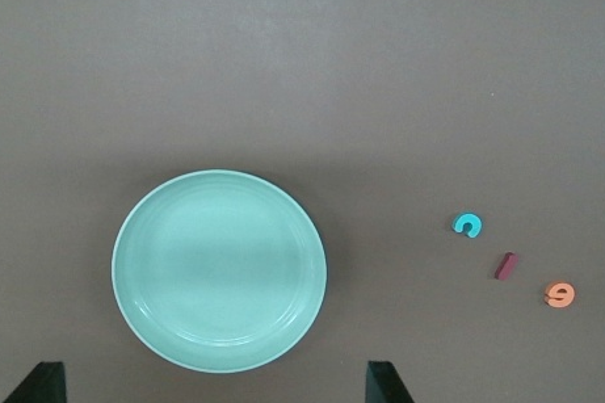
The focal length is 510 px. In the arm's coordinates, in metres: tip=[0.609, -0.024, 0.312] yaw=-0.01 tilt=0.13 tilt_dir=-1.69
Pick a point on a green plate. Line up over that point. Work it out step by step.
Green plate: pixel (221, 271)
Where the gripper would land: (242, 179)
Offset right in the picture ≈ -0.023 m
Offset up in the picture ≈ -0.092 m
Picture right, in the arm's axes = (cos(yaw), sin(yaw)) = (cos(-0.01), sin(-0.01)) = (1.000, -0.010)
Picture up, in the arm's axes = (-sin(yaw), cos(yaw)) = (0.010, 1.000)
Move = offset right * picture right + offset up * picture up = -0.023 * (1.000, -0.010) + (-0.092) * (0.010, 1.000) = (-0.024, -0.092) m
Goal = tip + move = (0.609, -0.024) + (-0.024, -0.092) = (0.585, -0.116) m
Distance to move = sqrt((-0.024)^2 + (-0.092)^2) = 0.095 m
Lined up already (within 0.02 m)? 0.095 >= 0.02, so no
